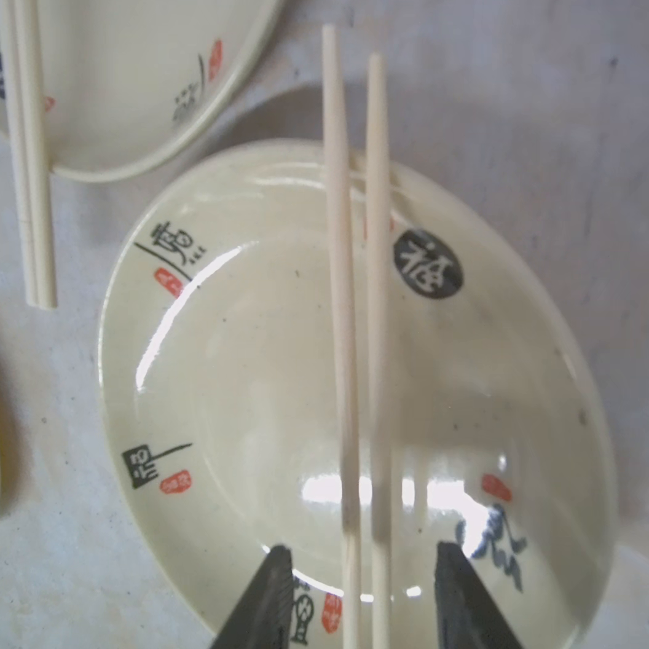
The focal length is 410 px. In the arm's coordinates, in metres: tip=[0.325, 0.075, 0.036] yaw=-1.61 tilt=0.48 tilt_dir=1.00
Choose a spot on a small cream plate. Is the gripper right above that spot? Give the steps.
Small cream plate: at (216, 342)
Spot straight below the gripper: (399, 502)
Offset right in the image ≈ -0.060 m
Offset up in the image ≈ 0.035 m
Image right, in the arm's axes = (cos(yaw), sin(yaw)) = (cos(-1.61), sin(-1.61)) = (-0.039, -0.999)
Image up, in the arm's axes = (-sin(yaw), cos(yaw)) = (0.999, -0.039)
Move = offset right × image right + offset up × image up = -0.060 × (-0.039, -0.999) + 0.035 × (0.999, -0.039) = (0.037, 0.059) m
Target = tip + move = (0.325, 0.075) + (0.037, 0.059) = (0.362, 0.134) m
Distance to move = √(0.037² + 0.059²) = 0.070 m
Lined up (within 0.02 m)? 0.070 ≥ 0.02, so no
